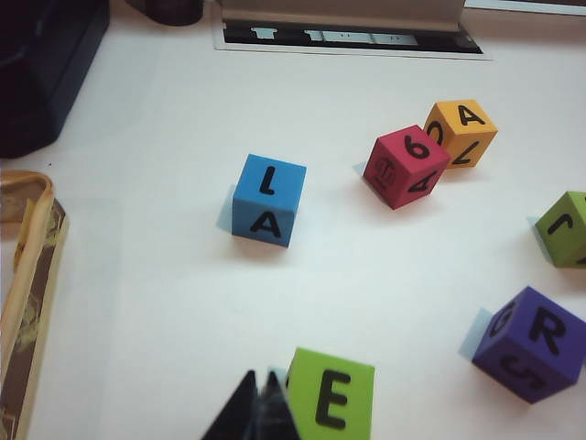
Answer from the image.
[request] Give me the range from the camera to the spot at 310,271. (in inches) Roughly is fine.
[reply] 14 in.
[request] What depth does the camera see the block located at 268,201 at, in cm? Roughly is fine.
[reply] Depth: 32 cm.
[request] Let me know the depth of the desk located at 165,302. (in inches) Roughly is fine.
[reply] That's 12 in.
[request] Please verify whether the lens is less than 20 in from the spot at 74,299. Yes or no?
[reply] yes
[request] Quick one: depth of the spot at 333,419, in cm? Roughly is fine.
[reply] 23 cm from the camera.
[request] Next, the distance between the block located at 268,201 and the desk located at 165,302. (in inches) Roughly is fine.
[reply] roughly 4 in
